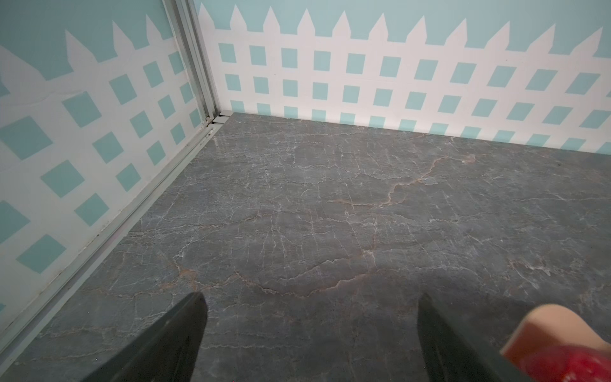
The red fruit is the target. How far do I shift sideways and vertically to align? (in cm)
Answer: Right 10.4 cm, down 1.4 cm.
